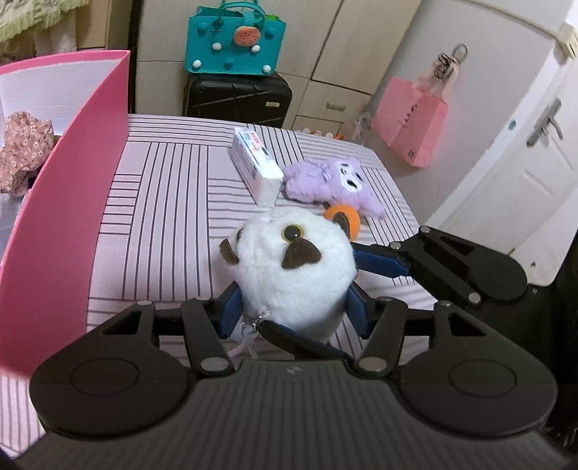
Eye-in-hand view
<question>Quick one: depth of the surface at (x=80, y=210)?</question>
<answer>Approximately 14.6 cm.</answer>
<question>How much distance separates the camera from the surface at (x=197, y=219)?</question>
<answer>Approximately 23.9 cm.</answer>
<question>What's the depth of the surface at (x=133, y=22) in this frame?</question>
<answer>Approximately 48.0 cm.</answer>
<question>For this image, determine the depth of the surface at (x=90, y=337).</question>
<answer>Approximately 5.8 cm.</answer>
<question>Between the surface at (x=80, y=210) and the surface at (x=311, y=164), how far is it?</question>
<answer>Approximately 23.3 cm.</answer>
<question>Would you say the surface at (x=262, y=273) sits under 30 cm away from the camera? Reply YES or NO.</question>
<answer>YES.</answer>
